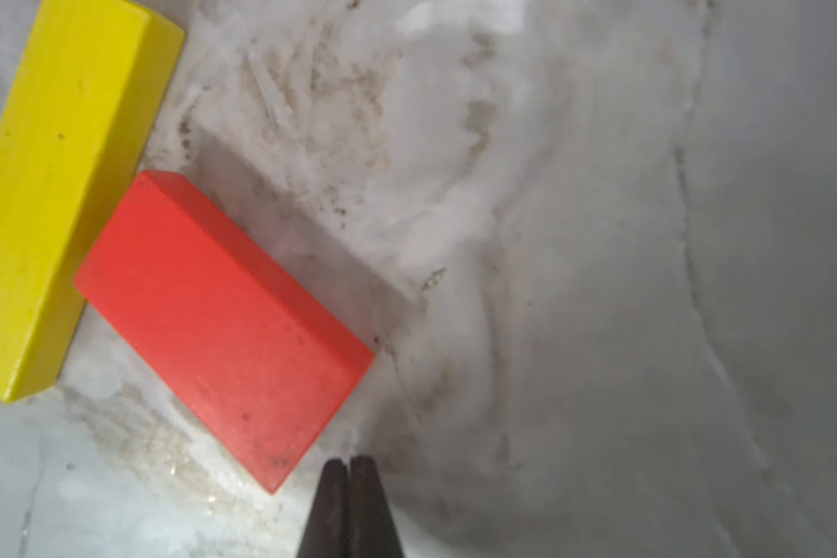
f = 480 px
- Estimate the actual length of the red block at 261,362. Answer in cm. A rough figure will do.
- around 6cm
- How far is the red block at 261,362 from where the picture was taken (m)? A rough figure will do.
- The red block at 261,362 sits about 0.09m away.
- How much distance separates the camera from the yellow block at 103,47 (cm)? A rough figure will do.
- About 10cm from the camera.
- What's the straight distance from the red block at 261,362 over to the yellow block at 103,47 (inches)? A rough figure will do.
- The distance is about 3in.
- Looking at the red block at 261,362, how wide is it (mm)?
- I'd put it at 32mm.
